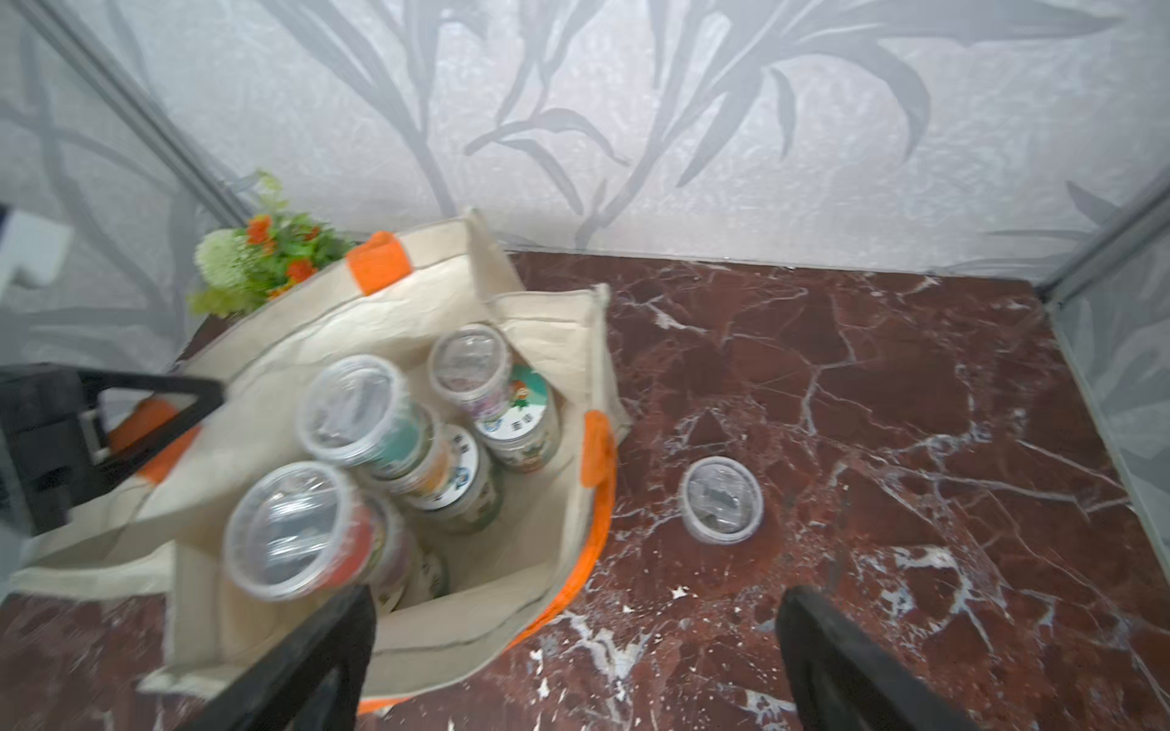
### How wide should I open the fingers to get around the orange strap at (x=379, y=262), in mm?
40 mm

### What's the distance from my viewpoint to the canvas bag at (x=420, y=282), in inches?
12.0 in

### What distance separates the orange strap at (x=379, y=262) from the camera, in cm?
28.7 cm

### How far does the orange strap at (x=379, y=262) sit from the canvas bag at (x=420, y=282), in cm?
3.0 cm

